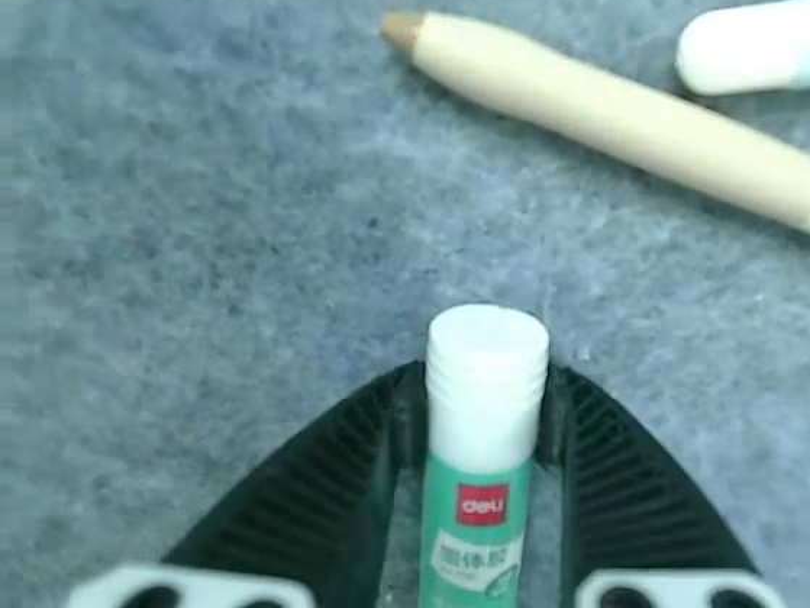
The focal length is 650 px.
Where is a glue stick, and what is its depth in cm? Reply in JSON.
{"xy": [487, 350], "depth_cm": 10.3}
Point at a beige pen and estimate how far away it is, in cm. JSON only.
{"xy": [490, 64], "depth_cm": 8.9}
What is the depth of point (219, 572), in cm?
7.8
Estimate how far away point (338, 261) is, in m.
0.110
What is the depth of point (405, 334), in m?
0.116
